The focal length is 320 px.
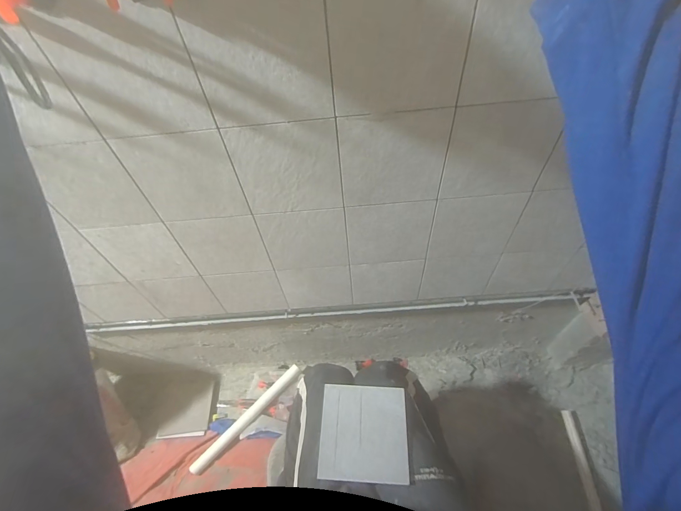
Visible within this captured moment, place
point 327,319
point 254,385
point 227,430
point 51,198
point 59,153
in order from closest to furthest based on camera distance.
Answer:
point 59,153
point 51,198
point 327,319
point 227,430
point 254,385

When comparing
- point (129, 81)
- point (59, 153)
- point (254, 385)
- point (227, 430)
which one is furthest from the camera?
point (254, 385)

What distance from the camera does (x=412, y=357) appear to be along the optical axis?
1.013 m

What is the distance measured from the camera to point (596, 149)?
218mm

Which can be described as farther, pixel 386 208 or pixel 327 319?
pixel 327 319

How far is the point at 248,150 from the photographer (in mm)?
428

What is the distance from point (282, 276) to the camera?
2.107 feet

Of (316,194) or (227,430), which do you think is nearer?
(316,194)

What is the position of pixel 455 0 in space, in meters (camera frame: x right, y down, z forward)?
(0.113, -0.251, 0.311)

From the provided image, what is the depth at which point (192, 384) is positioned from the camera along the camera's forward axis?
3.568ft

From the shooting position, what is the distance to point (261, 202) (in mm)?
494

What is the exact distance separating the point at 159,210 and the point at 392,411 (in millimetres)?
520

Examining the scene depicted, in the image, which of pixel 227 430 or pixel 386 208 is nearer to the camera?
pixel 386 208

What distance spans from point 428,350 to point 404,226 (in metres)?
0.579

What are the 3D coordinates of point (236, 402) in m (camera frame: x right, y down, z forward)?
(-0.328, 0.462, 0.993)

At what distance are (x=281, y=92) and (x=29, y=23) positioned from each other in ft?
0.809

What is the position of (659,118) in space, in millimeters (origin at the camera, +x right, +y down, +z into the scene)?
(193, -83, 190)

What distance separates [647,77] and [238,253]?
551mm

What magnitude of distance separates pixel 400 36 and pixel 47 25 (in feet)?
1.161

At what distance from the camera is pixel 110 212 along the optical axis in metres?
0.498

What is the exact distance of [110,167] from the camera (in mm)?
437

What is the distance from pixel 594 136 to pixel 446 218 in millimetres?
315

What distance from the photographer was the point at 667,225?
19.0 cm
